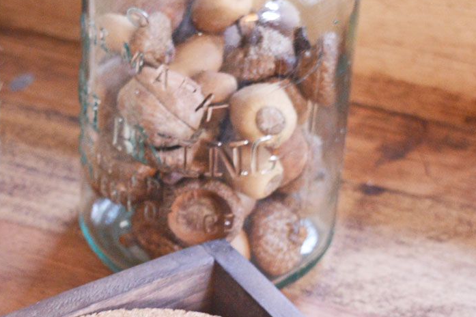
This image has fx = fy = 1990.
The real-world width of the acorn at 162,106 is close to 0.8 inches.
Measured from the camera, the acorn at 162,106 is 23.2 inches away.
